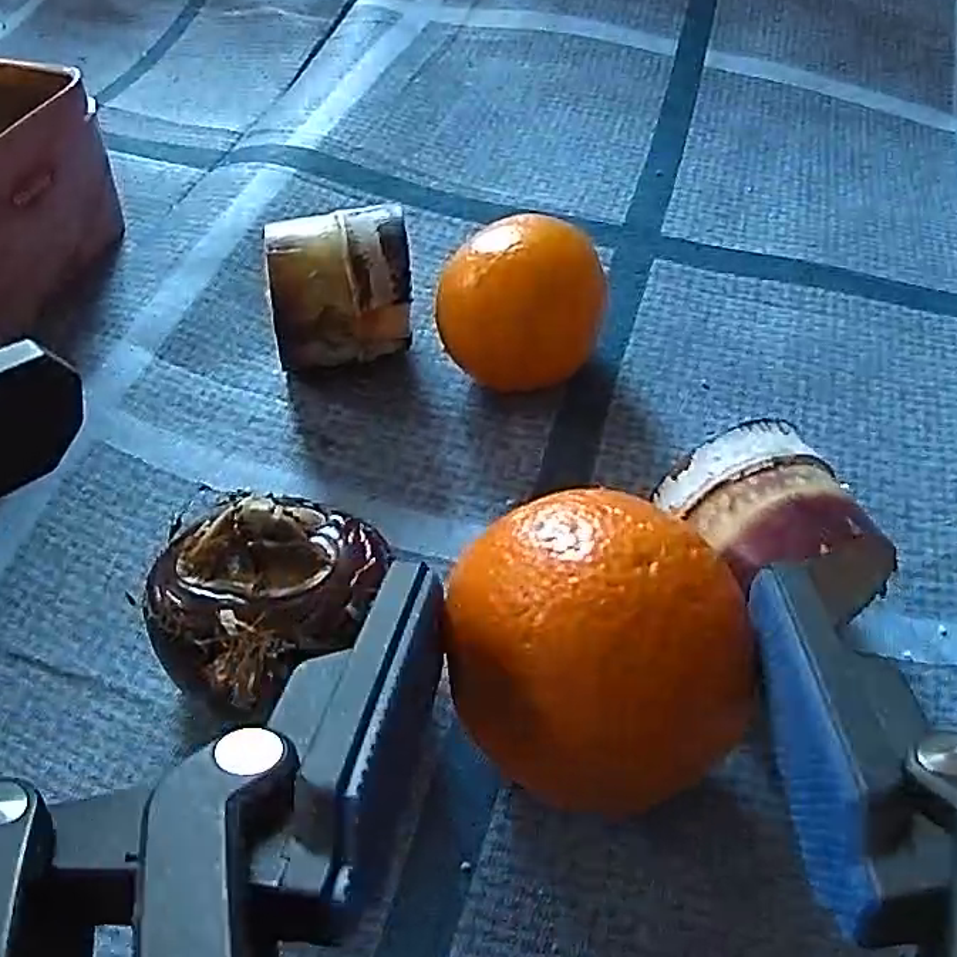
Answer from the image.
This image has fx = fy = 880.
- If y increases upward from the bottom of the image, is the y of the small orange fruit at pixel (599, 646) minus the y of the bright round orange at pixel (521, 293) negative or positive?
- negative
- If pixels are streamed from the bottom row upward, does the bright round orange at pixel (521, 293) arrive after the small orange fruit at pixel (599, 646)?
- yes
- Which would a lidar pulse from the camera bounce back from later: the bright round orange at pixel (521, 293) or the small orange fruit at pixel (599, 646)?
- the bright round orange
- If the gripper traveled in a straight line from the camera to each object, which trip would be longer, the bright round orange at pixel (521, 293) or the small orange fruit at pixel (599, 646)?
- the bright round orange
